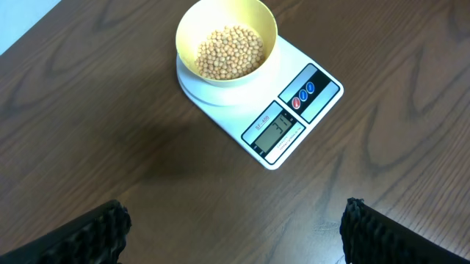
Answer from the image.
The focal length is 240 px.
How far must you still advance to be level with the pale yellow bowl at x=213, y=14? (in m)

Around 0.273 m to go.

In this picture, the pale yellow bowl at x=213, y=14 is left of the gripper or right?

From what I can see, left.

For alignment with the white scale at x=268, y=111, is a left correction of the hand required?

No

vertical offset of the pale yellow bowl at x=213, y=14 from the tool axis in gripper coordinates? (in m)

It's 0.074 m up.

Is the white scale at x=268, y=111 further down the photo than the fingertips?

No.

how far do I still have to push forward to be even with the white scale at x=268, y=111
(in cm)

Something like 22.3 cm.

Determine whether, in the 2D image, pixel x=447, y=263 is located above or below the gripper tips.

Pixel x=447, y=263 appears below the gripper tips in the 2D image.

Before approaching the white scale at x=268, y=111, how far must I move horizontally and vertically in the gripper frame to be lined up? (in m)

You'd move 0.042 m right and 0.041 m down.

